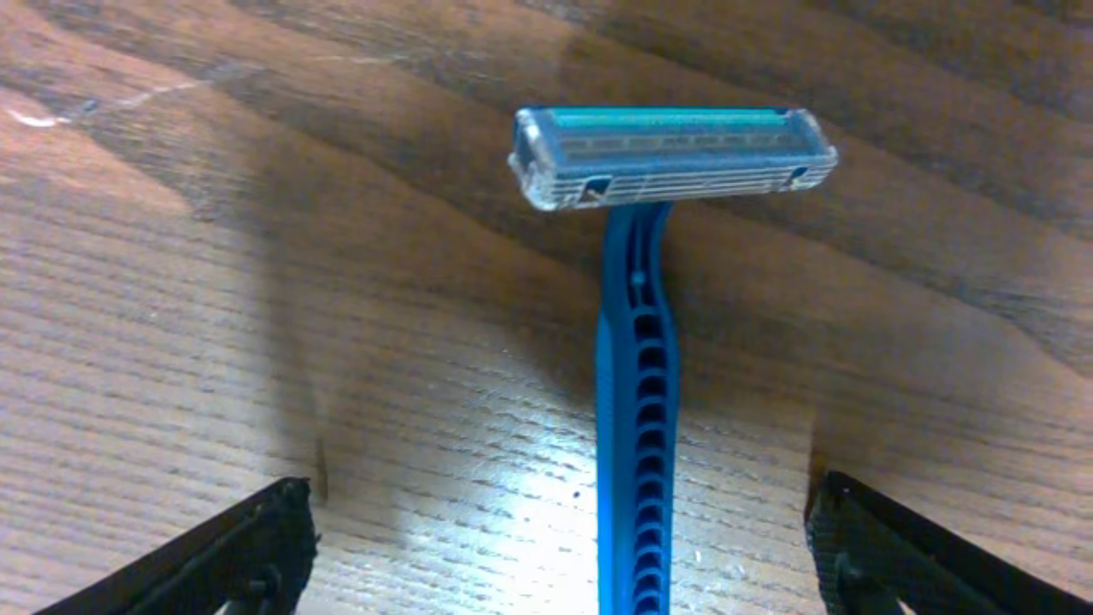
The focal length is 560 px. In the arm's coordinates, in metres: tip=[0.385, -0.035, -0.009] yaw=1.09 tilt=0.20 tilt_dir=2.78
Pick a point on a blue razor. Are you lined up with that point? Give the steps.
Blue razor: pixel (636, 393)
Spot straight below the gripper: (545, 492)
Offset right in the picture ≈ 0.013 m
Offset up in the picture ≈ 0.024 m
Picture right, in the arm's axes = (cos(yaw), sin(yaw)) = (cos(1.09), sin(1.09)) = (0.462, 0.887)
Picture up, in the arm's axes = (-sin(yaw), cos(yaw)) = (-0.887, 0.462)
Move = offset right × picture right + offset up × picture up = 0.013 × (0.462, 0.887) + 0.024 × (-0.887, 0.462) = (-0.015, 0.023) m
New position = tip + move = (0.385, -0.035) + (-0.015, 0.023) = (0.370, -0.012) m
Length of the move = √((-0.015)² + 0.023²) = 0.027 m
Lined up (within 0.02 m)? 0.027 ≥ 0.02, so no
